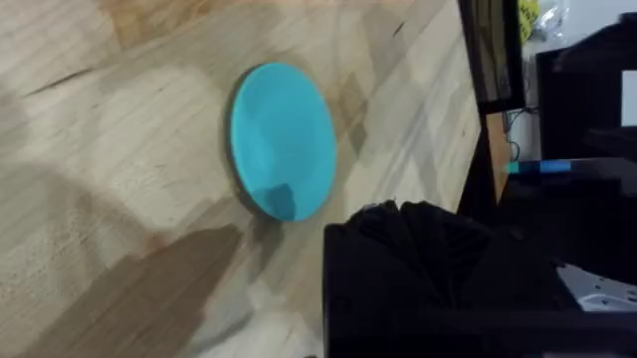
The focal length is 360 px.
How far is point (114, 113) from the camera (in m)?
0.17
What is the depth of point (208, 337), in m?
0.21
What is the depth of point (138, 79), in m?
0.18
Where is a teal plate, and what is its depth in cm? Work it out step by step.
Location: (282, 129)
Edges: (283, 64), (283, 220)
Size in the image = 220 - 64 = 156 px
True size ~ 11.2 cm
Depth = focal length * true size / size in the image = 360 * 11.2 / 156 = 25.8 cm
